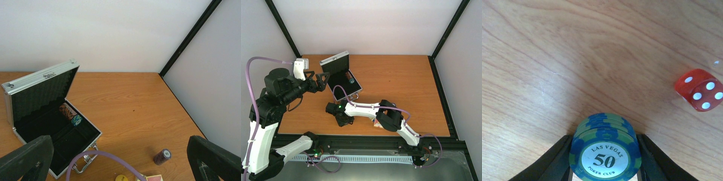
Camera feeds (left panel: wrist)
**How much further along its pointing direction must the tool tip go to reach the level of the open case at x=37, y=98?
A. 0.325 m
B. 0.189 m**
A. 0.325 m

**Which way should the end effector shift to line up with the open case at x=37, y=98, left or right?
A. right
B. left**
B. left

